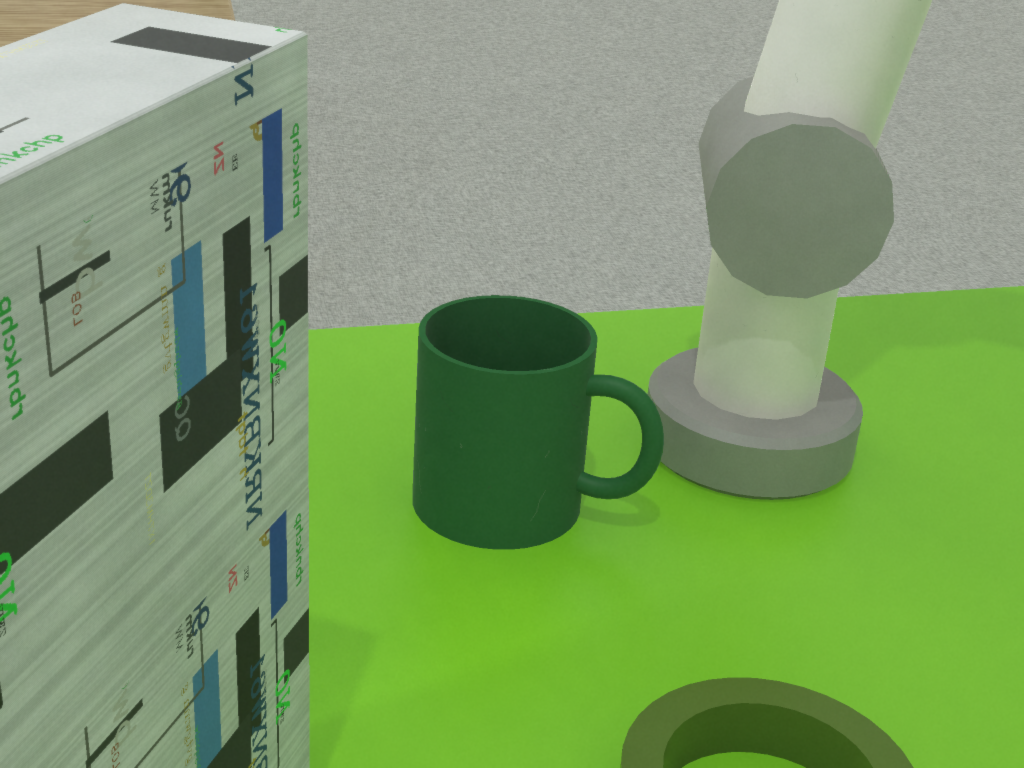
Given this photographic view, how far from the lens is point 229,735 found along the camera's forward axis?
421 mm

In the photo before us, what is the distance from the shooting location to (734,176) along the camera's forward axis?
63.7 centimetres

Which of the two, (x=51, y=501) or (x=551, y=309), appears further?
(x=551, y=309)

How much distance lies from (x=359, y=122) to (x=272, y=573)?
114.67 inches

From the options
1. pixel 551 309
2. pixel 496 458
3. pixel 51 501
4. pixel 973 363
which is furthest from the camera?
pixel 973 363

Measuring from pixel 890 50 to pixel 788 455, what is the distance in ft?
0.639

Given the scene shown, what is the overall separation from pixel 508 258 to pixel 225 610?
7.318ft

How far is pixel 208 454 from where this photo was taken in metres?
0.370

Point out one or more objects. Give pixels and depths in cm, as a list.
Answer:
- mug (513, 422): 62.3 cm

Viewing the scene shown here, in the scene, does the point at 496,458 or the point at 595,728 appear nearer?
the point at 595,728

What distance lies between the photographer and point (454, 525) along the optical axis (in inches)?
25.73

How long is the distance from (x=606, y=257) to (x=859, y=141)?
79.65 inches

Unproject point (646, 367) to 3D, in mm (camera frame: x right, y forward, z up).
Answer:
(78, 826, 10)

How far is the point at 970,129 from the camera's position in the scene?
351.0cm

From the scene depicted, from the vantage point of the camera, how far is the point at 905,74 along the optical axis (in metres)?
3.929

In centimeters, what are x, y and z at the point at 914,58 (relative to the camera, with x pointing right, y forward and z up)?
(115.2, 409.1, 93.1)

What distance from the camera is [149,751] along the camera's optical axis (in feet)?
1.225

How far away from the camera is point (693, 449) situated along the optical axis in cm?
70.4
